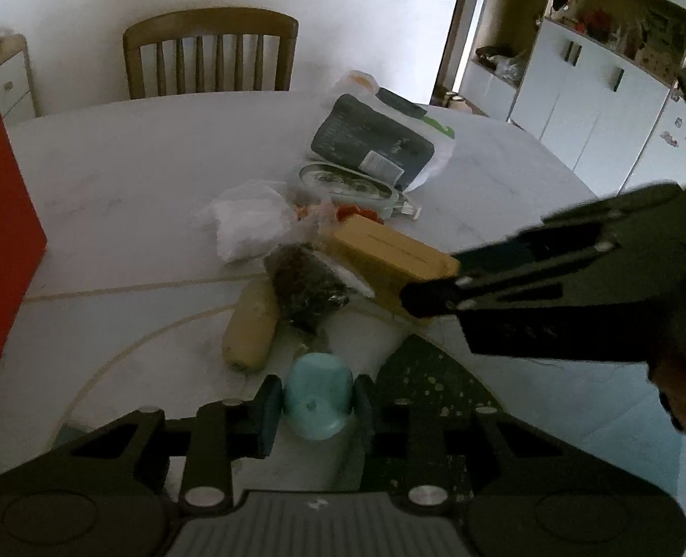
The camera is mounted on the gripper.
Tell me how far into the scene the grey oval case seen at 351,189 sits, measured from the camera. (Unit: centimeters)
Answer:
Relative to the camera, the grey oval case seen at 351,189 sits at a depth of 27 cm.
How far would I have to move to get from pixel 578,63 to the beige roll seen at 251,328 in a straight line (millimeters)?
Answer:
The vector from pixel 578,63 to the beige roll seen at 251,328 has a length of 2342 mm.
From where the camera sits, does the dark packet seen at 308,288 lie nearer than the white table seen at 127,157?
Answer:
yes
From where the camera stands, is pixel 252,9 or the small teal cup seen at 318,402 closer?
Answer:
Measured from the camera, the closer of pixel 252,9 and the small teal cup seen at 318,402 is the small teal cup seen at 318,402.
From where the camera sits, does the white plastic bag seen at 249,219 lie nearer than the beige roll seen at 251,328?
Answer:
no
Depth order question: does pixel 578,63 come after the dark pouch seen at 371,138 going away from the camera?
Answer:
yes
